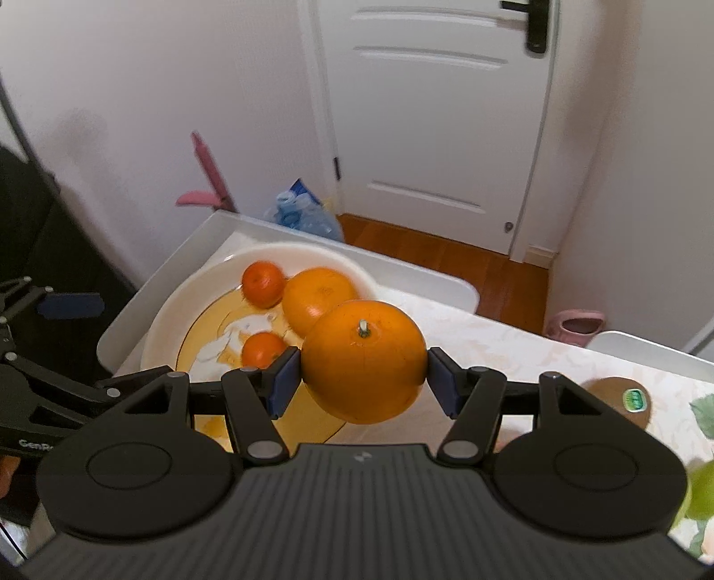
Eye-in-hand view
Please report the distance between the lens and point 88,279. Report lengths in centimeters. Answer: Approx. 43.8 cm.
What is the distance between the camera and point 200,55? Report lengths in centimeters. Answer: Approx. 63.3 cm.
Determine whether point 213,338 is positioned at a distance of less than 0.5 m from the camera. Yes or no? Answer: Yes.
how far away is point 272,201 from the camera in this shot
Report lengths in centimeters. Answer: Approx. 113.0 cm.
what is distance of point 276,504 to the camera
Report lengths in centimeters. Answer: Approx. 4.2 cm.
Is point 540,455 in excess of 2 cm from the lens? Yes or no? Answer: Yes.
